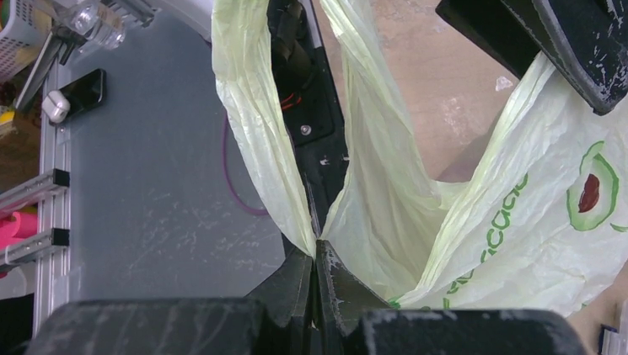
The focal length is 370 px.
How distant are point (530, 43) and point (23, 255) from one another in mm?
779

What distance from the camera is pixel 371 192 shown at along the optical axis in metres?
0.164

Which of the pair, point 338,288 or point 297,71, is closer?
point 338,288

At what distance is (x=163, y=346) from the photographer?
3.1 cm

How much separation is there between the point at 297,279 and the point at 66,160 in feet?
2.440

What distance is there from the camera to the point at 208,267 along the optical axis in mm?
487

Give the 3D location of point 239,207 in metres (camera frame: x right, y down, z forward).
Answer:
(-0.098, 0.040, 0.489)

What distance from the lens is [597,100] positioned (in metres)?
0.141

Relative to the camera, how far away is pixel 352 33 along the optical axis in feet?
0.456

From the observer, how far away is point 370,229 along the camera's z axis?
167 mm

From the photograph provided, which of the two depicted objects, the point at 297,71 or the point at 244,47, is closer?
the point at 244,47

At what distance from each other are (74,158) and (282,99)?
1.437 feet

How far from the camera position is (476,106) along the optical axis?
39.8 cm

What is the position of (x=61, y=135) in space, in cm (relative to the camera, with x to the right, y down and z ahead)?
(-48.4, -8.0, 70.4)

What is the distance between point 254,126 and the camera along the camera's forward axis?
0.379 ft

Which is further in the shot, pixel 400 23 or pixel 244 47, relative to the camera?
pixel 400 23

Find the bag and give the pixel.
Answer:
[546, 222]

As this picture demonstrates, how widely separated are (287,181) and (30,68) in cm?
106.5
